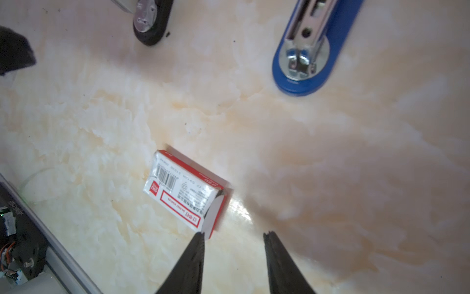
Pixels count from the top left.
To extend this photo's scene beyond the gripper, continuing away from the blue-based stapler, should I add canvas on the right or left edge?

left

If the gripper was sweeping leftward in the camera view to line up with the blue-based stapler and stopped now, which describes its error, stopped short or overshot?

overshot

